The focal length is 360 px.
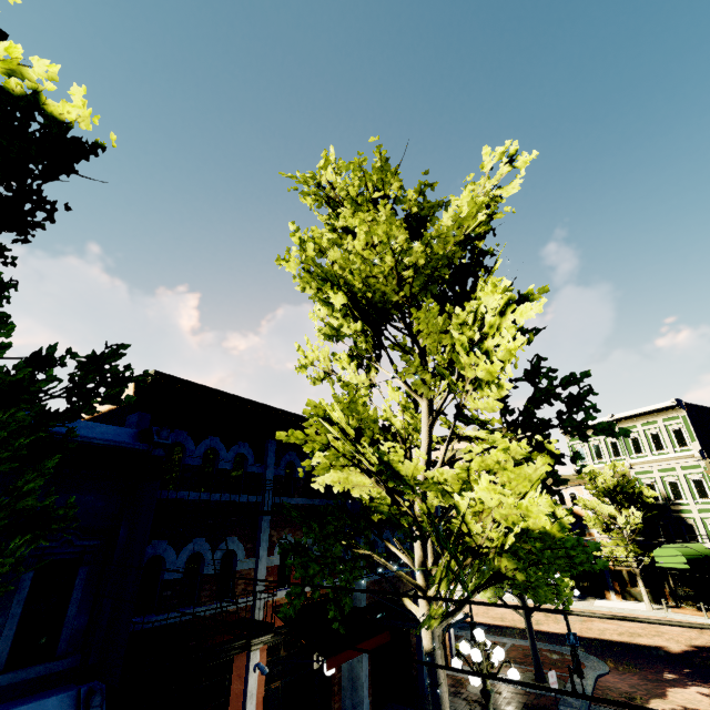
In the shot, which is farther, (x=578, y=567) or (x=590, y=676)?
(x=590, y=676)

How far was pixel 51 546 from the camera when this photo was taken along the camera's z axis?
19.1ft

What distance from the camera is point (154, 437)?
6805 millimetres

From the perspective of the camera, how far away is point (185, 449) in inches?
359

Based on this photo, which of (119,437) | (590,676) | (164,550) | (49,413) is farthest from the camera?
(590,676)

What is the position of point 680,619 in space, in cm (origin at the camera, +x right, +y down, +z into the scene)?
(2158, 1754, 2353)

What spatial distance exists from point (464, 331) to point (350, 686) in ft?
39.1

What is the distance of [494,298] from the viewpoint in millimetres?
7086

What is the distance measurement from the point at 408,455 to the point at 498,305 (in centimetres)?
479

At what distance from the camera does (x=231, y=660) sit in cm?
876

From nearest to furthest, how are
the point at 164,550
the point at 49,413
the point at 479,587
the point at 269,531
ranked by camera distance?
1. the point at 49,413
2. the point at 479,587
3. the point at 164,550
4. the point at 269,531

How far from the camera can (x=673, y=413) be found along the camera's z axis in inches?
1118

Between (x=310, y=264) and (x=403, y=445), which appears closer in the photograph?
(x=310, y=264)

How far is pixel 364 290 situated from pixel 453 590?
7.00 meters

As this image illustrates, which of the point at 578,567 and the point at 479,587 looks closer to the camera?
the point at 578,567

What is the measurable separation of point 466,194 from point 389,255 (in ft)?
12.7

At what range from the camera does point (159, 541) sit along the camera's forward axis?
8016 mm

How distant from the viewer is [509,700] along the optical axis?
1308 centimetres

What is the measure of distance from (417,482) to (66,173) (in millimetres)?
7301

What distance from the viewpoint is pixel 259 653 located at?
9.12 meters

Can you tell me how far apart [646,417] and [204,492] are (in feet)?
116

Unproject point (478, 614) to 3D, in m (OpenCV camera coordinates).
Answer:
(8.95, 18.74, 25.69)

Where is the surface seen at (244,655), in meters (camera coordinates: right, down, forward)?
(-2.79, 7.58, 8.97)
